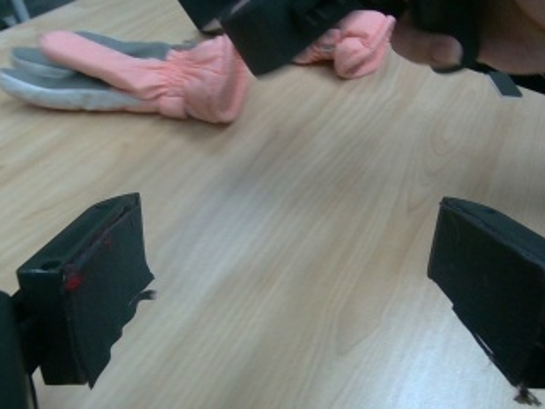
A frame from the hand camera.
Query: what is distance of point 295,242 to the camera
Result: ~258 mm
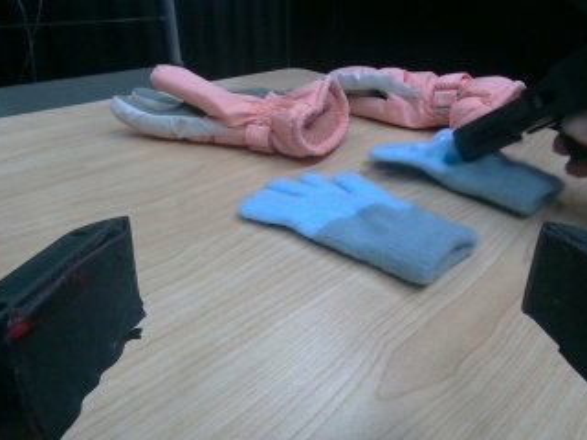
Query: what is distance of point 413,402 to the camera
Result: ~144 mm
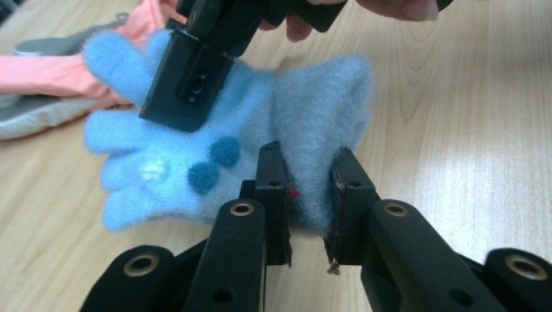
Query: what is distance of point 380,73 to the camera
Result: ~211 mm
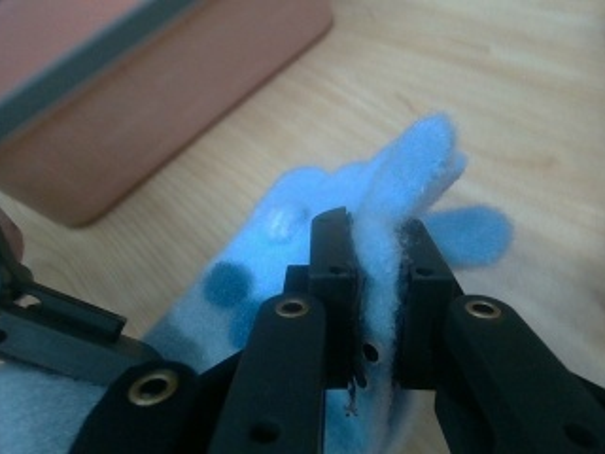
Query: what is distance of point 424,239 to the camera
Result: ~89 mm
